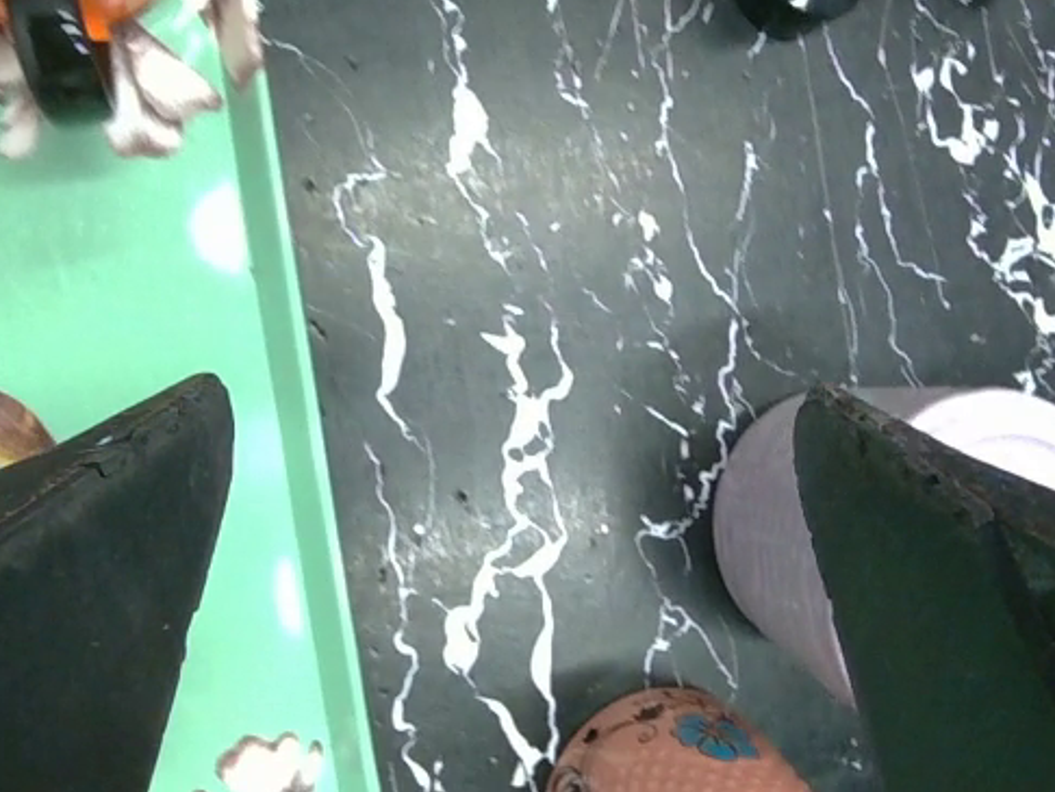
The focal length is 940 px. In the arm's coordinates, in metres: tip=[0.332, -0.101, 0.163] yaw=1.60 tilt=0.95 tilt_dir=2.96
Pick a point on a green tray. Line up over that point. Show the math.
Green tray: at (72, 272)
Spot straight below the gripper: (384, 365)
Offset right in the image ~ -0.089 m
Offset up in the image ~ 0.027 m
Image right, in the arm's axes = (cos(yaw), sin(yaw)) = (cos(1.60), sin(1.60)) = (-0.029, 1.000)
Image up, in the arm's axes = (-sin(yaw), cos(yaw)) = (-1.000, -0.029)
Move = offset right * image right + offset up * image up = -0.089 * (-0.029, 1.000) + 0.027 * (-1.000, -0.029) = (-0.024, -0.090) m
New position = tip + move = (0.332, -0.101) + (-0.024, -0.090) = (0.308, -0.191) m
Distance to move = sqrt((-0.024)**2 + (-0.090)**2) = 0.093 m
Already lined up (within 0.02 m)? 0.093 >= 0.02, so no
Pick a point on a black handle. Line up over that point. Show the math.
Black handle: at (59, 55)
Spot straight below the gripper: (384, 365)
Offset right in the image ~ -0.081 m
Offset up in the image ~ 0.069 m
Image right, in the arm's axes = (cos(yaw), sin(yaw)) = (cos(1.60), sin(1.60)) = (-0.029, 1.000)
Image up, in the arm's axes = (-sin(yaw), cos(yaw)) = (-1.000, -0.029)
Move = offset right * image right + offset up * image up = -0.081 * (-0.029, 1.000) + 0.069 * (-1.000, -0.029) = (-0.067, -0.083) m
New position = tip + move = (0.332, -0.101) + (-0.067, -0.083) = (0.265, -0.184) m
Distance to move = sqrt((-0.067)**2 + (-0.083)**2) = 0.107 m
Already lined up (within 0.02 m)? 0.107 >= 0.02, so no
